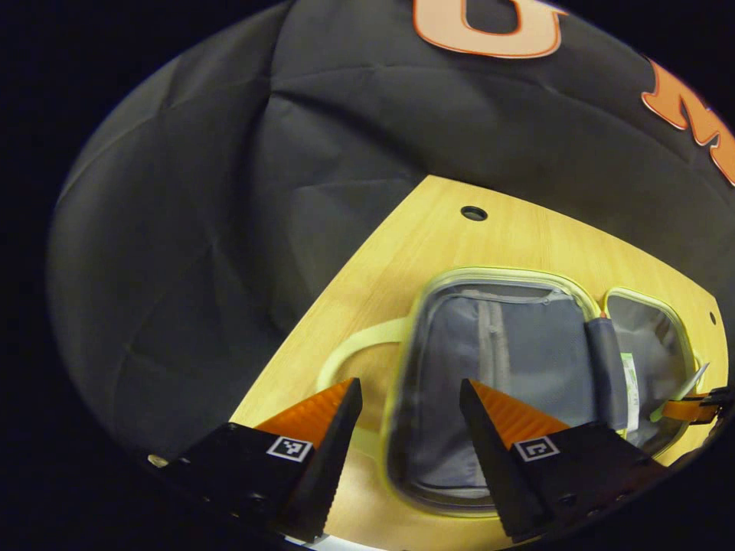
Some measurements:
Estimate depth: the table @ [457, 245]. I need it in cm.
37.3 cm
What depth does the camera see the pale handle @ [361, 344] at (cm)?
23.4 cm
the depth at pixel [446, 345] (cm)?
21.6 cm
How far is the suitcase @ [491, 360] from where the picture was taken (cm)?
19.9 cm
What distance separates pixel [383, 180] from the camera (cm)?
60.6 cm
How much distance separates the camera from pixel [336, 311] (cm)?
28.5 cm
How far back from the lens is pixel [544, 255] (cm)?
35.0 cm
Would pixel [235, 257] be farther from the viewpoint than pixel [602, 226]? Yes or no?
yes
